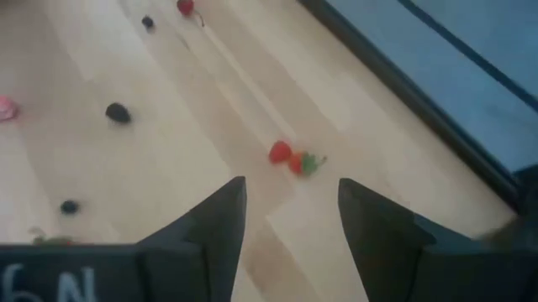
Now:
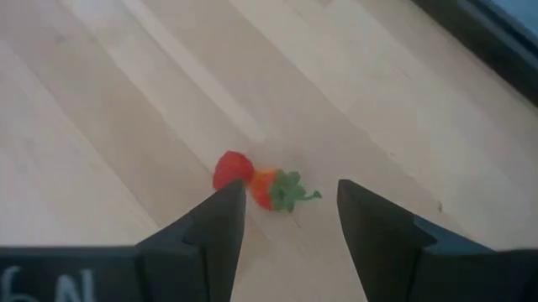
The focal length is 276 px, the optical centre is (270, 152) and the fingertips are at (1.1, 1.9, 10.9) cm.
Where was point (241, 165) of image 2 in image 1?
[285, 148]
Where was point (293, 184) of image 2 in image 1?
[312, 161]
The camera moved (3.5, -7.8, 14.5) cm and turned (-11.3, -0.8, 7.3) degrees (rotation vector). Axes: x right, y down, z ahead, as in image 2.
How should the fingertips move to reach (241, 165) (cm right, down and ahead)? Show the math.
Same point in image 1: (285, 148)
Lens distortion: small
Without the rotation = (285, 148) rotated by (11.3, 0.8, -7.3) degrees = (285, 91)
Disparity in y = 91 − 165 = -74 px
Pixels from centre = 91 − 152 = -61 px
Depth = (focal length × move down − pixels from centre × move ahead) ÷ disparity = (276 × (-7.8) − (-61) × 14.5) ÷ (-74) = (-2152.8 − (-884.5)) ÷ (-74) = -1268.3 ÷ (-74) = 17.1 cm
Right of the camera = (x − centre x) × depth ÷ focal length = (241 − 270) × 17.1 ÷ 276 = -1.8 cm
Down from the camera = (y − centre y) × depth ÷ focal length = (165 − 152) × 17.1 ÷ 276 = 0.8 cm
From the fingertips = (right, down, depth) − fingertips = (-1.8, 0.8, 17.1) − (1.1, 1.9, 10.9) = (-2.9, -1.1, 6.2) cm
Is that point where the fingertips would close? no
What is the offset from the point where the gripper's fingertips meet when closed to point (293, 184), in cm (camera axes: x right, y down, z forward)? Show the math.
Same point in image 1: (312, 161)
Lens distortion: small
Without the rotation = (312, 161) rotated by (11.3, 0.8, -7.3) degrees = (314, 100)
Disparity in y = 100 − 184 = -84 px
Pixels from centre = 100 − 152 = -52 px
Depth = (focal length × move down − pixels from centre × move ahead) ÷ disparity = (276 × (-7.8) − (-52) × 14.5) ÷ (-84) = (-2152.8 − (-754)) ÷ (-84) = -1398.8 ÷ (-84) = 16.7 cm
Right of the camera = (x − centre x) × depth ÷ focal length = (293 − 270) × 16.7 ÷ 276 = 1.4 cm
Down from the camera = (y − centre y) × depth ÷ focal length = (184 − 152) × 16.7 ÷ 276 = 1.9 cm
From the fingertips = (right, down, depth) − fingertips = (1.4, 1.9, 16.7) − (1.1, 1.9, 10.9) = (0.3, 0.0, 5.8) cm
Is that point where the fingertips would close? no
